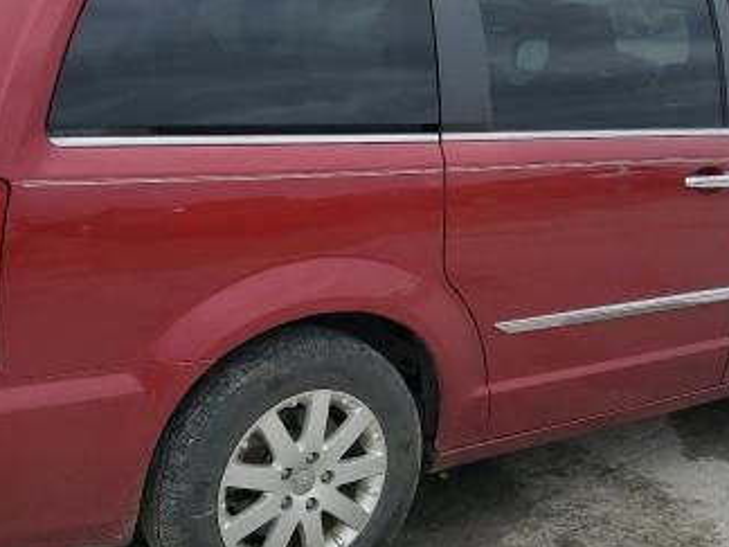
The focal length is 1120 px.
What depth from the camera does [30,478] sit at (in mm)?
2395

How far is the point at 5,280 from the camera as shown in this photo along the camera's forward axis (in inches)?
89.0

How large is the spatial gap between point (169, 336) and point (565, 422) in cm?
136

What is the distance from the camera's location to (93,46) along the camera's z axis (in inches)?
93.7

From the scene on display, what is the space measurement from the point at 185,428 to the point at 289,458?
0.29 m

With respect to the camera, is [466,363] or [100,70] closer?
[100,70]

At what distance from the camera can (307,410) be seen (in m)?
2.71

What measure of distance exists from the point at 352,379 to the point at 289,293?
0.30 meters

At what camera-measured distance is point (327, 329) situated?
9.00ft

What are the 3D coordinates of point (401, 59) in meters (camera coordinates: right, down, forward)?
(0.09, -0.53, 2.80)

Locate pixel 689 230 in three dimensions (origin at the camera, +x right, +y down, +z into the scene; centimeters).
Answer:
(98, -13, 337)

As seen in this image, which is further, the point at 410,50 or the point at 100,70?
the point at 410,50

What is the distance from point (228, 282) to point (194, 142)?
12.5 inches

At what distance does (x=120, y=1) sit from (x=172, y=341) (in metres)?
0.74

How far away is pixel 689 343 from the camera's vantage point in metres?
3.51

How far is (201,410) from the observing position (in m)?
2.56

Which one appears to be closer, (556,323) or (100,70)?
(100,70)

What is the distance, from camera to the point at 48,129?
7.55ft

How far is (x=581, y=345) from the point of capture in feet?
10.6

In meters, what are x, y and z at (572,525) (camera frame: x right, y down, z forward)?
(0.63, 0.76, 3.39)

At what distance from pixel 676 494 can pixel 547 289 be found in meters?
1.00
